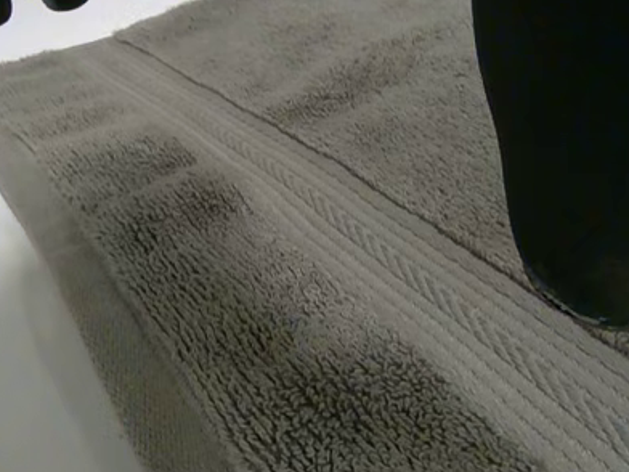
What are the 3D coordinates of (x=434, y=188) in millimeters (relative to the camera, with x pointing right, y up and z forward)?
(39, 16, 211)

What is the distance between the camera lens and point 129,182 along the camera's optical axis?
226 millimetres

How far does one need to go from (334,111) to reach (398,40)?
74 millimetres

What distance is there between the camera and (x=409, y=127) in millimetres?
241

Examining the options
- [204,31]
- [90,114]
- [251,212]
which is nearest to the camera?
[251,212]

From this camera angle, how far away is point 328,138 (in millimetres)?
239

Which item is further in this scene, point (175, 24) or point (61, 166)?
point (175, 24)

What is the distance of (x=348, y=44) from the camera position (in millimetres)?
310

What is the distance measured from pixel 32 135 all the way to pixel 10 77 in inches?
3.11

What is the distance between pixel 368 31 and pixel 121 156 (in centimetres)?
15.2

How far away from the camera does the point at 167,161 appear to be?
0.235 meters

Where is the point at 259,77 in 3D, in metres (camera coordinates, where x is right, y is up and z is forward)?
(-0.026, 0.074, 0.288)

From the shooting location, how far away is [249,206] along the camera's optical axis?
0.209 metres

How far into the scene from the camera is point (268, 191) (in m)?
0.216

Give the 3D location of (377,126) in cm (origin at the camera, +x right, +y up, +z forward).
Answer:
(2.4, 4.3, 24.4)

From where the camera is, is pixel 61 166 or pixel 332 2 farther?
pixel 332 2

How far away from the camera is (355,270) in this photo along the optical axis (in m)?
0.184

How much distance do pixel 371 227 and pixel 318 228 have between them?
16 millimetres

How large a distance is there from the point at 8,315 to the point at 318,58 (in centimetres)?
18.6

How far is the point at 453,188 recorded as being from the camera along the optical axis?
0.210 m

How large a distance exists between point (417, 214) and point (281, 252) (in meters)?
0.045

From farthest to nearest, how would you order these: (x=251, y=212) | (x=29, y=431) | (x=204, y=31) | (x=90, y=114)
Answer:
(x=204, y=31), (x=90, y=114), (x=251, y=212), (x=29, y=431)

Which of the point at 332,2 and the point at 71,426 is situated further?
the point at 332,2
